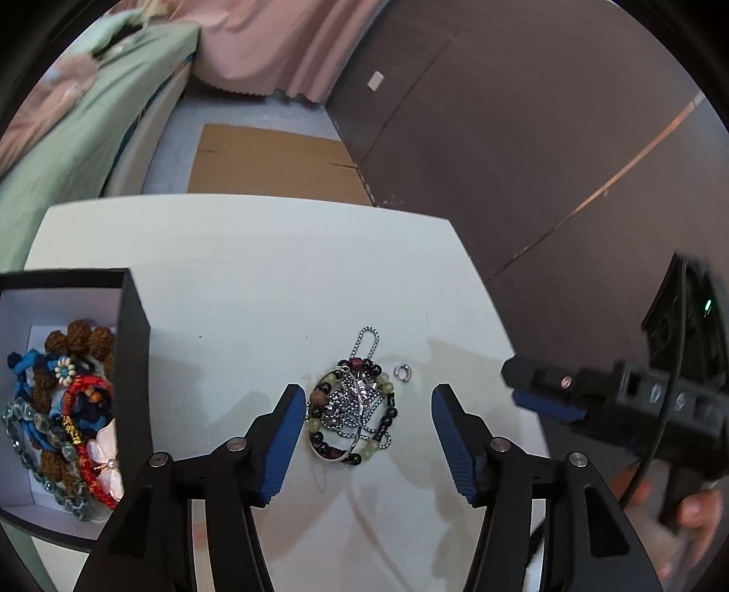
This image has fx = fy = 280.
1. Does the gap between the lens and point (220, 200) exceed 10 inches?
No.
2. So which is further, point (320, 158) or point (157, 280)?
Point (320, 158).
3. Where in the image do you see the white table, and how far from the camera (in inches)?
(255, 255), 7.2 inches
